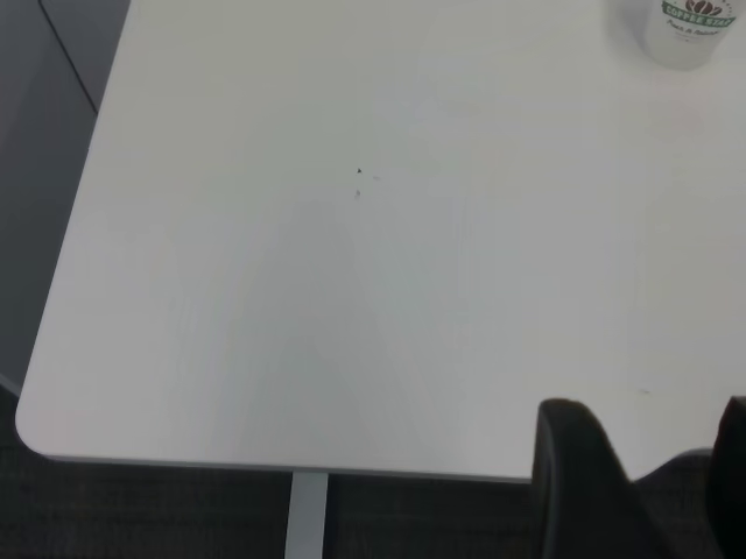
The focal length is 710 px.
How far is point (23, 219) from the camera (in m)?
0.986
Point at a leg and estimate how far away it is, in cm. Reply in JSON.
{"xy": [305, 512], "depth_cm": 124.9}
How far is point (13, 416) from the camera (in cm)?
137.4
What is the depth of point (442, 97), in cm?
60.1
